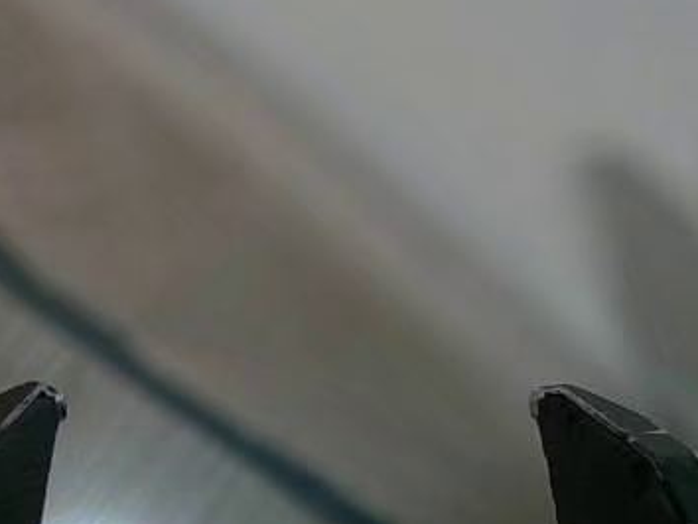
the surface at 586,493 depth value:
99 millimeters
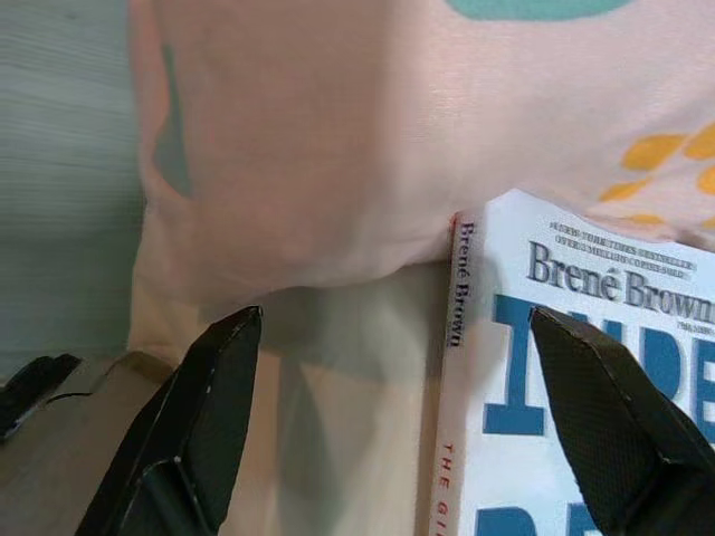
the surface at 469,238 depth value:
135 millimeters
